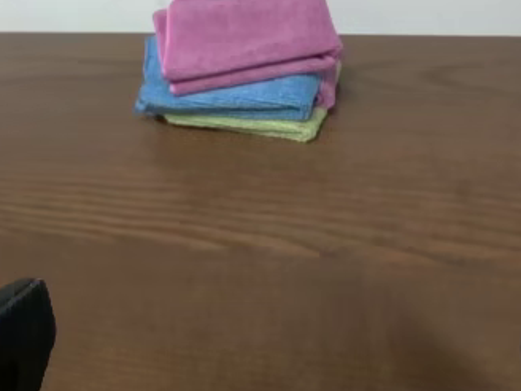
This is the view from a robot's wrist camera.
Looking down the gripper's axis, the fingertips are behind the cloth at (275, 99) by 12 in.
